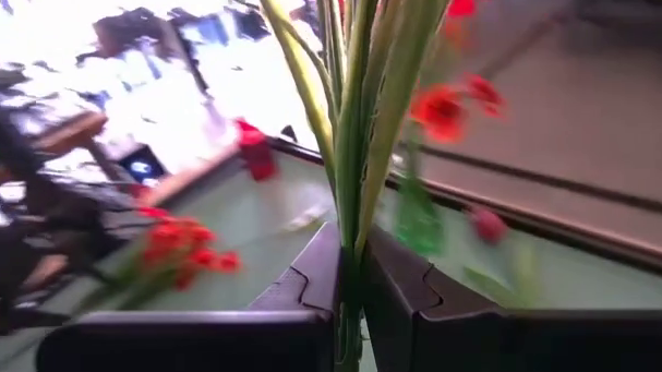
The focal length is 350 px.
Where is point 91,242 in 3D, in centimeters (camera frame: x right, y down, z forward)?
(-38.6, 9.1, 55.6)

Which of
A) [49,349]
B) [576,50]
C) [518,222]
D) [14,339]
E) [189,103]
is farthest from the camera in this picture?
[189,103]

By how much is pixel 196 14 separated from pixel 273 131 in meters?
3.453

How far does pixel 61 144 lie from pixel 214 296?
1.259 metres

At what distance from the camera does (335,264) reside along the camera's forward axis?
0.076m

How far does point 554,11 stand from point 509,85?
147.2 cm

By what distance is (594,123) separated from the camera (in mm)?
1899

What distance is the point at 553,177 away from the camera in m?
1.683

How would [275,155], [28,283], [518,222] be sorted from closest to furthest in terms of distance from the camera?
[28,283], [518,222], [275,155]

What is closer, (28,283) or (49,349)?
(49,349)

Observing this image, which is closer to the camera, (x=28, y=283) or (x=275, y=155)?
(x=28, y=283)

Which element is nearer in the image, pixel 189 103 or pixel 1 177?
pixel 1 177

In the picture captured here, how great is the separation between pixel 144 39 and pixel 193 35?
0.480 m

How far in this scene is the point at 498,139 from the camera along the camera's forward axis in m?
2.030

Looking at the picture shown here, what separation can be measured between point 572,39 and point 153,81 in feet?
11.936

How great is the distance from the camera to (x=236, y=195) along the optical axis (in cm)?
68.5

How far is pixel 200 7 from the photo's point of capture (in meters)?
3.586

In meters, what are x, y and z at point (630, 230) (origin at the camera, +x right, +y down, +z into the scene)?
(1.128, 0.168, 1.352)

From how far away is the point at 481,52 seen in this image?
3.020 m

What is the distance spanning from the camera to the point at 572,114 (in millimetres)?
2016

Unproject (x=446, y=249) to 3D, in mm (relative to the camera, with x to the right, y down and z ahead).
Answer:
(142, 78, 440)

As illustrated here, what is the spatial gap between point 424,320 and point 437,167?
2.022 m

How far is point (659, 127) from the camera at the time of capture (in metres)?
1.743
